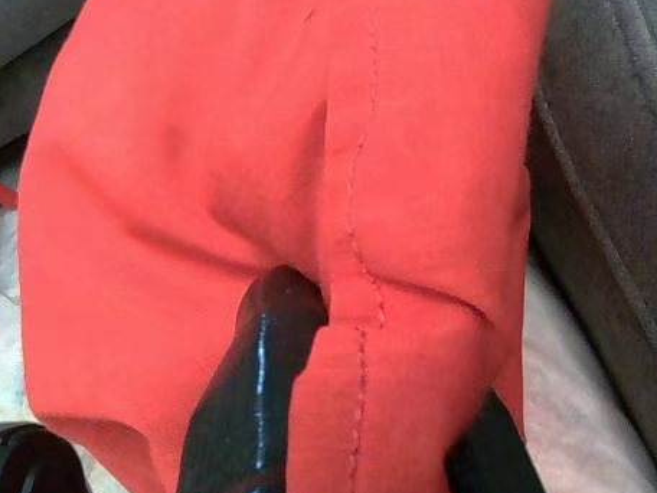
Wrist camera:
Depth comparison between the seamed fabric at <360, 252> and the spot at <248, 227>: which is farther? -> the spot at <248, 227>
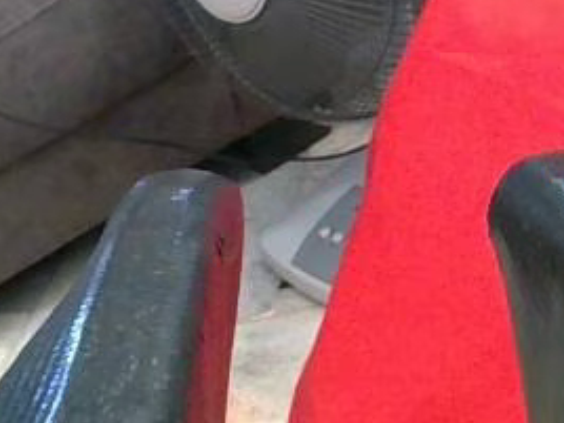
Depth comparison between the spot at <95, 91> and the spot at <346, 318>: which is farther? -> the spot at <95, 91>
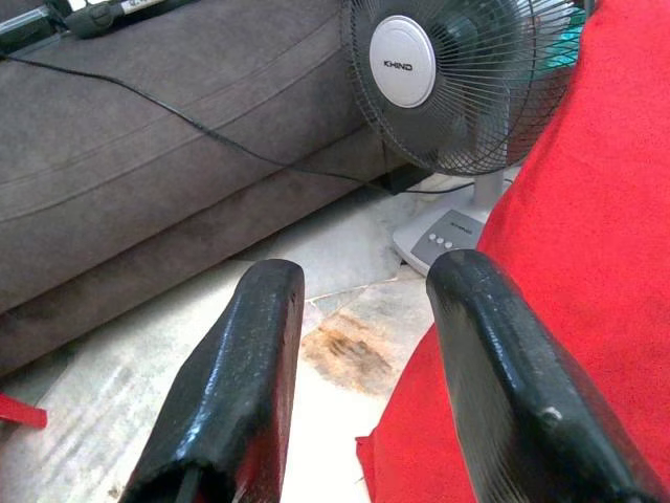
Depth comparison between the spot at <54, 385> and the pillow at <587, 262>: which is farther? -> the spot at <54, 385>
